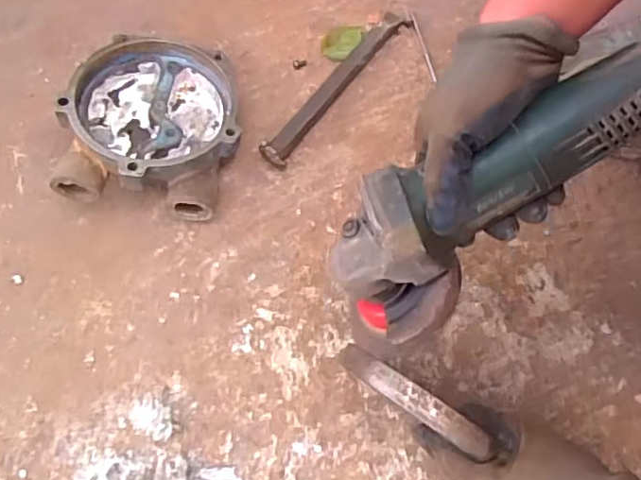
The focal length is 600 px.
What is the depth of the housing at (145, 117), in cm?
63.4
